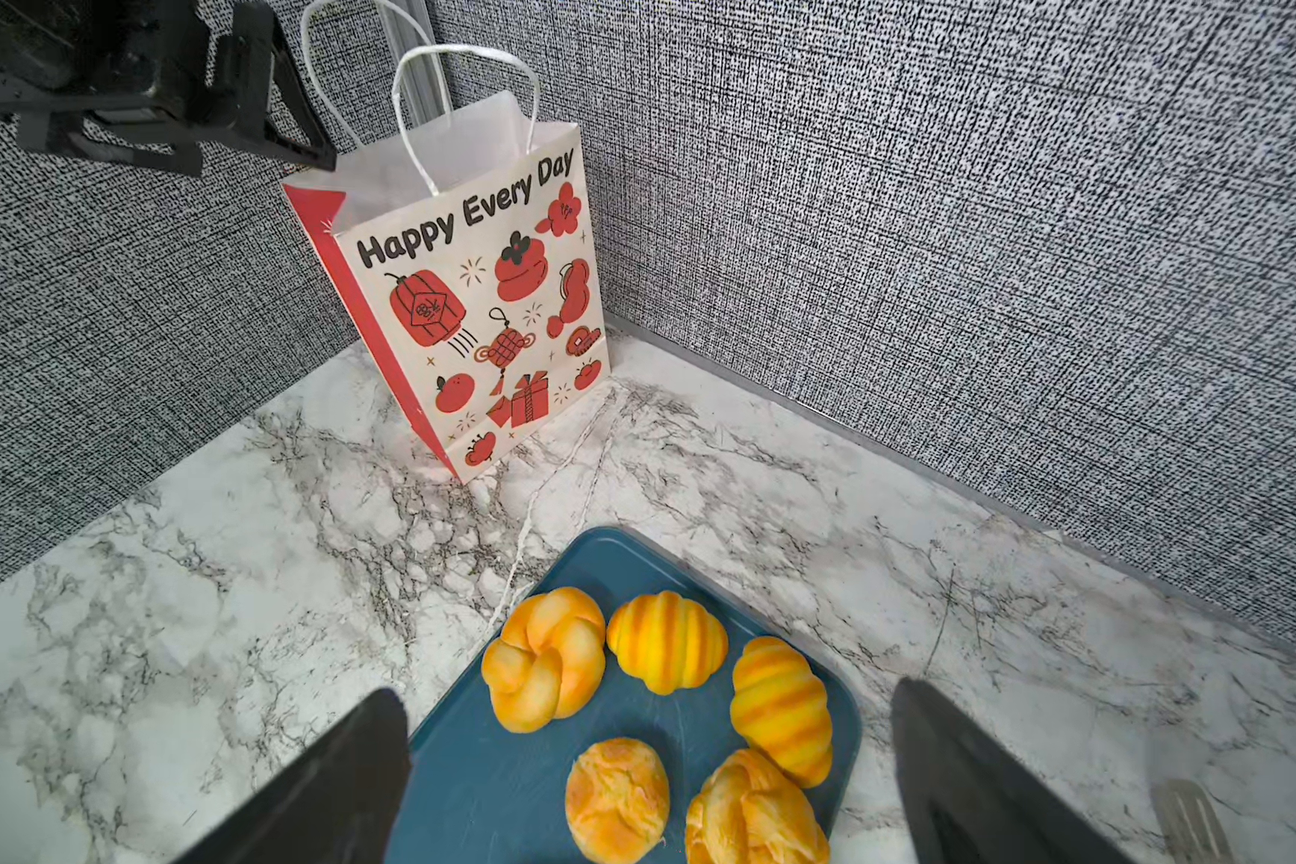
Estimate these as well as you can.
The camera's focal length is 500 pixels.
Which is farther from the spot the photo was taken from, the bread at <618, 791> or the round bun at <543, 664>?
The round bun is deeper.
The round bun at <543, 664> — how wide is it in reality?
Just about 9.2cm.
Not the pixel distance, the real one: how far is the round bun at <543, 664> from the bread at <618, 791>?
They're about 9.5cm apart.
